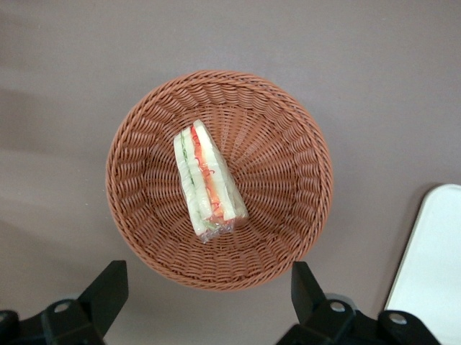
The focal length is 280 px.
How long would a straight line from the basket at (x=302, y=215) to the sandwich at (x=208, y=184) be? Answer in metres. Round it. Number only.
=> 0.15
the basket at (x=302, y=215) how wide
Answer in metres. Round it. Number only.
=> 0.29
